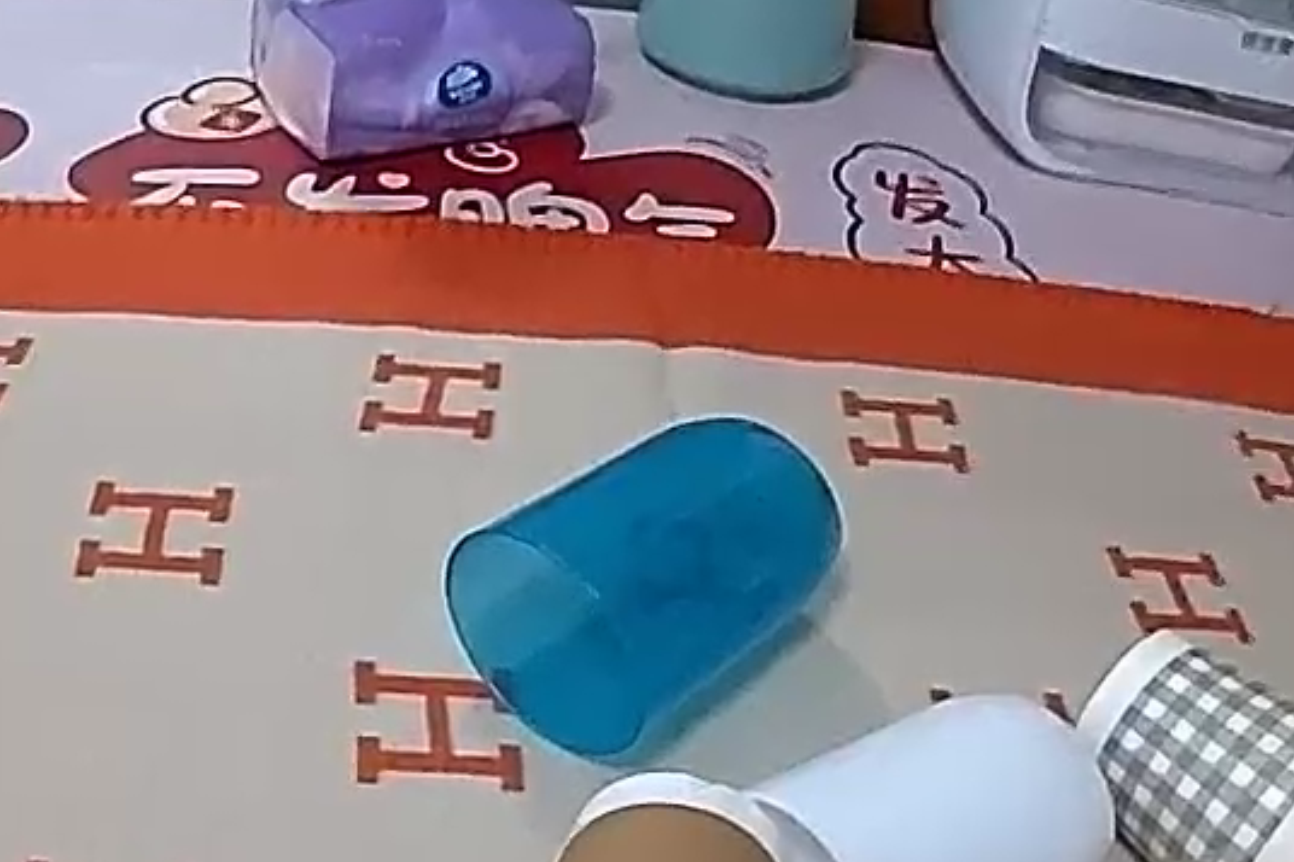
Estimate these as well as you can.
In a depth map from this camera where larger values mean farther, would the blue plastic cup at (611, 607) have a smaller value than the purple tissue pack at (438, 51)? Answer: yes
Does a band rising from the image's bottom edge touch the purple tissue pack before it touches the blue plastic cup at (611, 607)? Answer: no
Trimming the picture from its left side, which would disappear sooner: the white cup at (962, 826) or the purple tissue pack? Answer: the purple tissue pack
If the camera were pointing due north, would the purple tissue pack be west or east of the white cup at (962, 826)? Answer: west
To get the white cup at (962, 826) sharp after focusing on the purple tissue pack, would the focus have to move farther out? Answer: no
